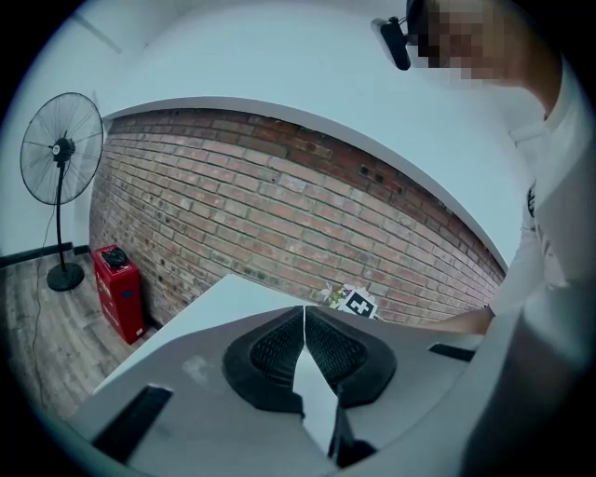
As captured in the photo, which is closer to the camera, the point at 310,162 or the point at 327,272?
the point at 310,162

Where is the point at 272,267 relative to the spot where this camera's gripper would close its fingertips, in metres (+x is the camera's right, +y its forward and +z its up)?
(-0.123, 0.459, -0.071)

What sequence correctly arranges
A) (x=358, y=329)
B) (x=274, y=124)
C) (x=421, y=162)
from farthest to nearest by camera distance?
(x=274, y=124) > (x=421, y=162) > (x=358, y=329)

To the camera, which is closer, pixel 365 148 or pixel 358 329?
pixel 358 329

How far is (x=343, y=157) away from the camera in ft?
1.702

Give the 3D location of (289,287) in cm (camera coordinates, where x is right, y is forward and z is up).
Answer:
(-4.7, 58.0, -21.2)

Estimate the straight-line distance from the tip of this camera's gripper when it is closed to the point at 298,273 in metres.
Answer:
0.473

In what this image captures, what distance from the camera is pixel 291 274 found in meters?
0.574

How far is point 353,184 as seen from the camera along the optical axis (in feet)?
1.751

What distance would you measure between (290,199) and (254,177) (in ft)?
0.564

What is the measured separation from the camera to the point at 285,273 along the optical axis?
57.3cm

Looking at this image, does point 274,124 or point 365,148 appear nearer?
point 365,148

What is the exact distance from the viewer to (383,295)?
592mm

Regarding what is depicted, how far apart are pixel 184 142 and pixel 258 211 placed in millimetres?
537

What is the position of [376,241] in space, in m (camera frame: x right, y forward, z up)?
(0.330, 0.563, -0.017)

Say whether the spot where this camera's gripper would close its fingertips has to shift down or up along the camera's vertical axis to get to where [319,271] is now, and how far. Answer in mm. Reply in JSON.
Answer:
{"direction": "down", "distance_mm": 87}

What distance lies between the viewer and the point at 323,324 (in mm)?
84

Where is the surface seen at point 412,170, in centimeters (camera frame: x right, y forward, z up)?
(42.9, 42.5, 26.1)

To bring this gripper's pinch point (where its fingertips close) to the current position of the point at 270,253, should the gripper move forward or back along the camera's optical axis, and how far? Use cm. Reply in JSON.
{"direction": "forward", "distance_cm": 45.2}

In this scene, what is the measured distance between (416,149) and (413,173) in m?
0.097

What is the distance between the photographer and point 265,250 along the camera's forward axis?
0.560 metres

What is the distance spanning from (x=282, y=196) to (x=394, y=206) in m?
0.484

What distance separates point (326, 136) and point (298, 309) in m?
0.635

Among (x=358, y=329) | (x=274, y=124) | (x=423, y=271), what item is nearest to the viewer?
(x=358, y=329)

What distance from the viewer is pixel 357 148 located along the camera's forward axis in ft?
1.678

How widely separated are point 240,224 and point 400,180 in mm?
727

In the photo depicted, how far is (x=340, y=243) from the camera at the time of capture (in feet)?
1.843
